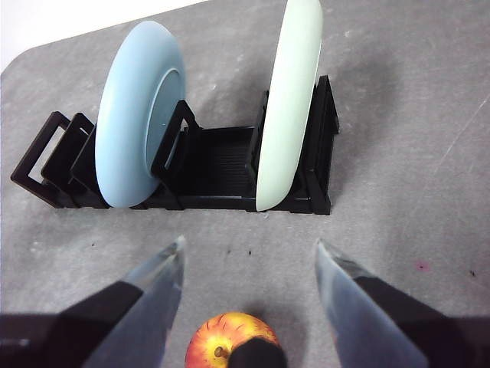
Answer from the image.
Which half of the picture would contain the blue plate seen at x=145, y=83, left or right, after a flip that keeps the top and bottom edges where they are?
=> Right
Does a leftward nudge carry the blue plate seen at x=145, y=83 away from the centre or toward the centre of the image?
=> Away from the centre
